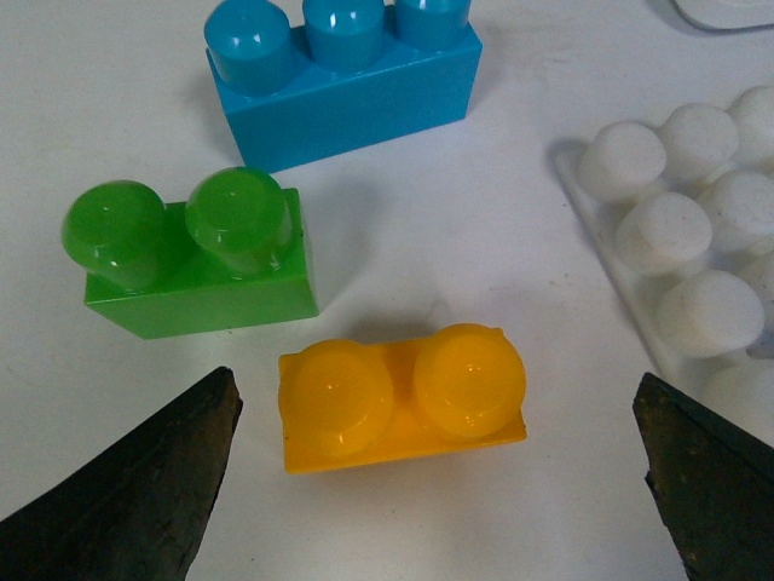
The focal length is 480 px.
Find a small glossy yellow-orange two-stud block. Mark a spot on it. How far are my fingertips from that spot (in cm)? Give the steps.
Where the fingertips would meet: at (434, 384), depth ≈ 10.2 cm
Small glossy yellow-orange two-stud block: at (444, 392), depth ≈ 11.0 cm
Ahead = object depth - fingertip depth = 11.0 - 10.2 = 0.8 cm
Right of the fingertips ≈ 0.3 cm
Down from the fingertips ≈ 0.3 cm
Straight-line distance = √(ahead² + right² + down²) = √(0.8² + 0.3² + 0.3²) = 0.9 cm
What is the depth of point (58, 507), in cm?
6.2
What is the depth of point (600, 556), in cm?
15.0
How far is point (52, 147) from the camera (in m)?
0.20
